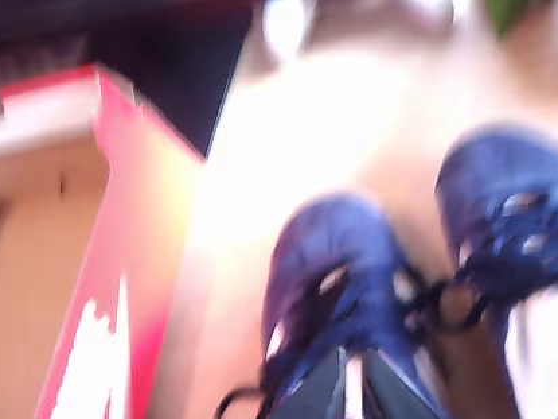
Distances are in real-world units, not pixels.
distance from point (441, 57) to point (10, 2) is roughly 0.30 meters
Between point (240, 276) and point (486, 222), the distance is 0.19 meters.
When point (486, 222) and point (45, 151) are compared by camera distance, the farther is point (45, 151).
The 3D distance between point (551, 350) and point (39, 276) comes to 0.39 meters.
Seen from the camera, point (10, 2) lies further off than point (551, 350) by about 0.21 meters.
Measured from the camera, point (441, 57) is 0.45 meters away.
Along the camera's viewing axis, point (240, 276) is 0.41 meters out.
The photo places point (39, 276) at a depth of 0.49 meters.
